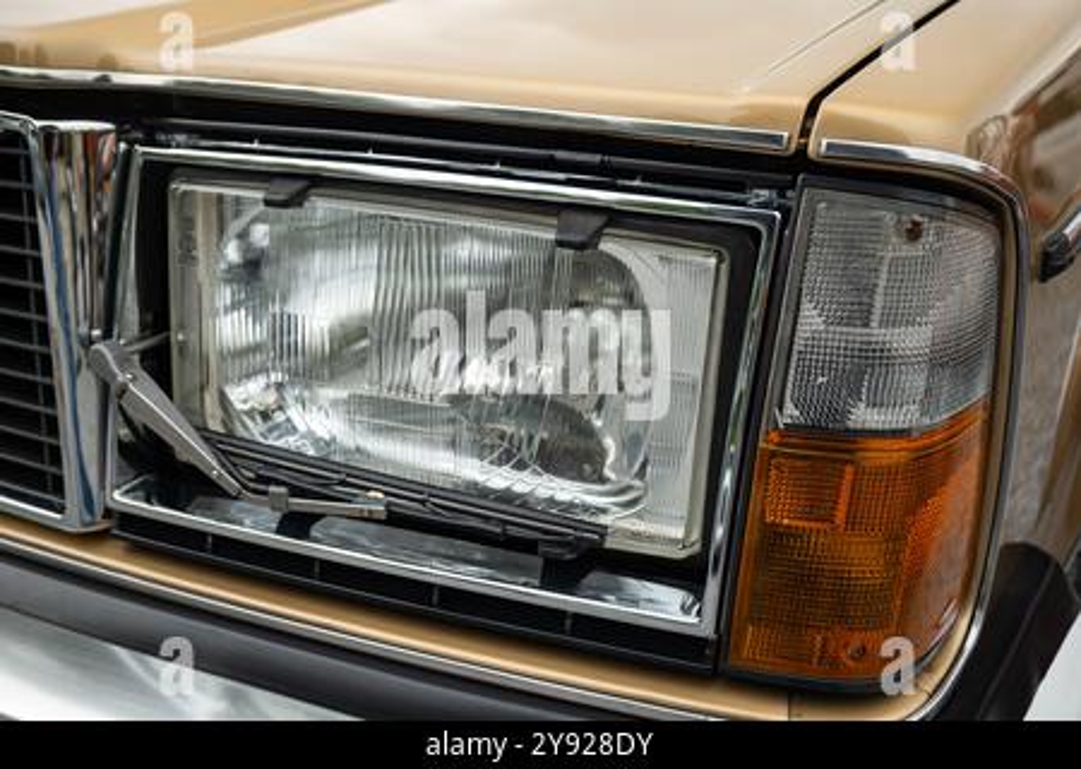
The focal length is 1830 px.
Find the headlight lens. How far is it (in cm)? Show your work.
Position in the image: (455, 349)
Edges: (171, 277), (709, 412)
Apparent span = sqrt((709 - 171)**2 + (412 - 277)**2) = 555 px
Real span ~ 29.0 cm
Depth = focal length * real span / apparent span = 1830 * 29.0 / 555 = 95.6 cm
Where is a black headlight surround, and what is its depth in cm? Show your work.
Position in the image: (416, 597)
Edges: (142, 356), (719, 486)
Apparent span = sqrt((719 - 142)**2 + (486 - 356)**2) = 591 px
Real span ~ 29.9 cm
Depth = focal length * real span / apparent span = 1830 * 29.9 / 591 = 92.6 cm
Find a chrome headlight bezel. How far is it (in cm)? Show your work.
Position in the image: (512, 195)
Edges: (123, 243), (738, 445)
Apparent span = sqrt((738 - 123)**2 + (445 - 243)**2) = 647 px
Real span ~ 31.5 cm
Depth = focal length * real span / apparent span = 1830 * 31.5 / 647 = 89.1 cm
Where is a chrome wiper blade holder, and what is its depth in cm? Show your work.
Position in the image: (195, 445)
Edges: (90, 366), (383, 517)
Apparent span = sqrt((383 - 90)**2 + (517 - 366)**2) = 330 px
Real span ~ 18.0 cm
Depth = focal length * real span / apparent span = 1830 * 18.0 / 330 = 99.8 cm
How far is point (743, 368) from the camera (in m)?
0.88
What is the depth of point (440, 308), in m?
0.95
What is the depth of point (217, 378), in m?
1.02
